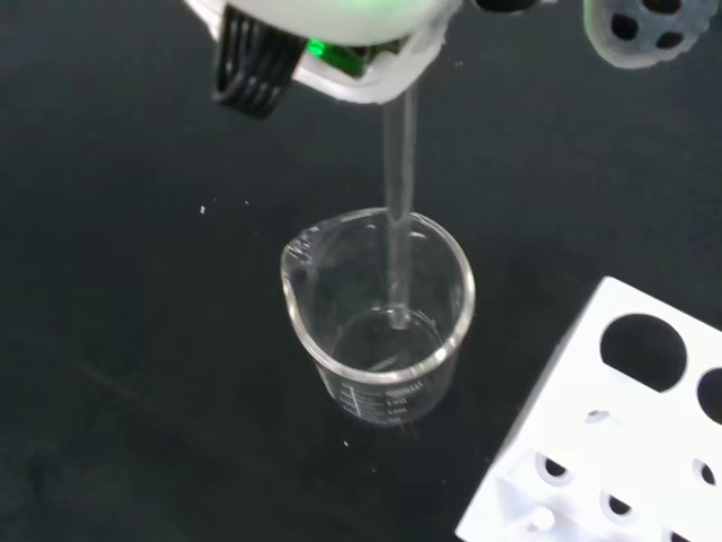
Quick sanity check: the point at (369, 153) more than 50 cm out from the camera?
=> No.
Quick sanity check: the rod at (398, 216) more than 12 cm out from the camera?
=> Yes.
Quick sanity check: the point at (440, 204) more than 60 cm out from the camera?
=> No.
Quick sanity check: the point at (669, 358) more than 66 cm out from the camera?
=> No.
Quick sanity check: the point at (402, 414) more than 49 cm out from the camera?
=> No.
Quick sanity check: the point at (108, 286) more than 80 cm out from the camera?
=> No.
